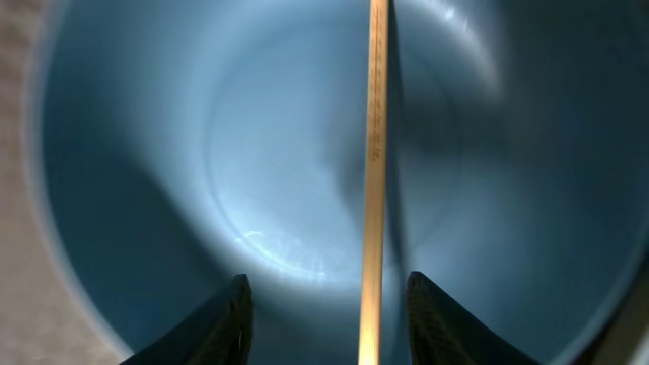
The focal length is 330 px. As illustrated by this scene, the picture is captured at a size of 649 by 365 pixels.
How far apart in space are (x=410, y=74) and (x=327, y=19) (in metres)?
0.044

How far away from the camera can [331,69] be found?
14.7 cm

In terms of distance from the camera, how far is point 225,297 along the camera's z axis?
76mm

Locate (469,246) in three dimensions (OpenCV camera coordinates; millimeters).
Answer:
(66, 29, 146)

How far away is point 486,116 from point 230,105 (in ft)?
0.376

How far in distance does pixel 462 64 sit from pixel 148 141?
0.142 metres

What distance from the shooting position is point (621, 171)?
0.104m

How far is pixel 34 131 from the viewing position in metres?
0.111

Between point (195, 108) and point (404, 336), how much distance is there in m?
0.139

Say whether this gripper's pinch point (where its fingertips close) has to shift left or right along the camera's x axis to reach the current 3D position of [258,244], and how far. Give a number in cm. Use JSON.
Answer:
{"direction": "left", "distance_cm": 3.1}

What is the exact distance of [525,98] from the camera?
0.133m

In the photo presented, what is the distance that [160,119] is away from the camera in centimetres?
14.7

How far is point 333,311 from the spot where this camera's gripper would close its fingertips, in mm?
69

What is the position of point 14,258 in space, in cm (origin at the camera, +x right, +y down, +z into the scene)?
(-16.7, 4.2, 17.8)

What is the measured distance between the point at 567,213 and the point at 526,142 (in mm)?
32

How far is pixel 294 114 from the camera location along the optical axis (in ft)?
0.497

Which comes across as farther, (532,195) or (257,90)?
(257,90)

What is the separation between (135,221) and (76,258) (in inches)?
1.03

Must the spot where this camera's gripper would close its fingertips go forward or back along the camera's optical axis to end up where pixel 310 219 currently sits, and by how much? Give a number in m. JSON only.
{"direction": "forward", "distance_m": 0.062}

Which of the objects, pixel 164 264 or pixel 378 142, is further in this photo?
pixel 164 264

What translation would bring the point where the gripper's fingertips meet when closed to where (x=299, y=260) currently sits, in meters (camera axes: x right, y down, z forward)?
(-0.010, 0.004, 0.066)

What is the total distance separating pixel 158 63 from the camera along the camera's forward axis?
137mm

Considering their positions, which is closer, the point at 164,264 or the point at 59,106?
the point at 59,106

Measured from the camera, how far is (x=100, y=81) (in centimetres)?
12.4

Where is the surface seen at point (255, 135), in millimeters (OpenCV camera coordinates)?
(-31, -21, 155)
